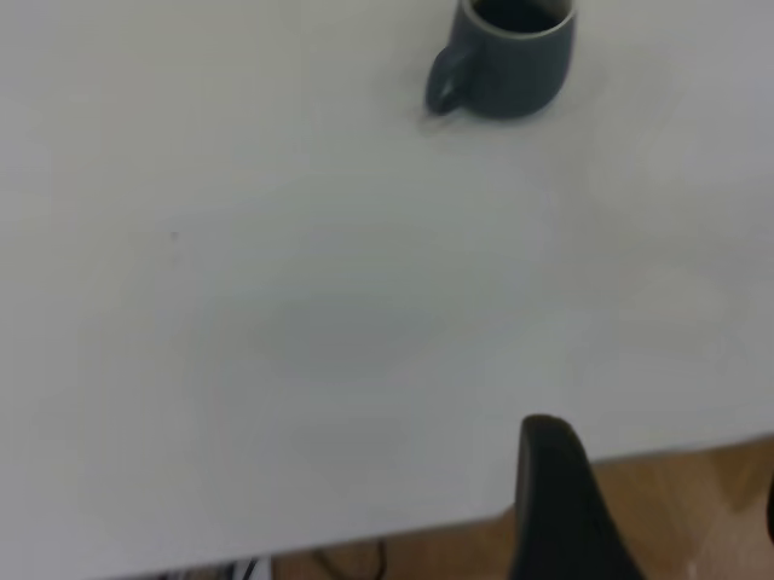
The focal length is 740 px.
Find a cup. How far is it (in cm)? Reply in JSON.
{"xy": [503, 65], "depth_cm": 51.0}
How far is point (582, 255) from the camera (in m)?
0.522
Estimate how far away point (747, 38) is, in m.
0.597
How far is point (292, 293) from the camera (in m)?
0.509
